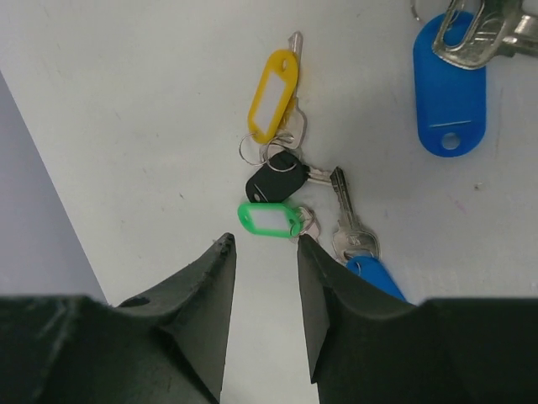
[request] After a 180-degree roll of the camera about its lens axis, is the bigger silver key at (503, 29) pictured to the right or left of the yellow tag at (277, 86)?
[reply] Left.
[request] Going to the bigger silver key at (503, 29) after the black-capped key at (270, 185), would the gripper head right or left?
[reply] Right.
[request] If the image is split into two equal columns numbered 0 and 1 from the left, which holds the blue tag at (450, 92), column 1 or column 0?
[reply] Column 1.
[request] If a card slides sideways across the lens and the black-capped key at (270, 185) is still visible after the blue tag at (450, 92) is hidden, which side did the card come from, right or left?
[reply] Right.
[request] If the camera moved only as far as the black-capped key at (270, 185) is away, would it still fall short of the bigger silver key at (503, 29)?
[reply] No.
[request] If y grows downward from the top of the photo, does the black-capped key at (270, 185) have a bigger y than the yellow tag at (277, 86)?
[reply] Yes.
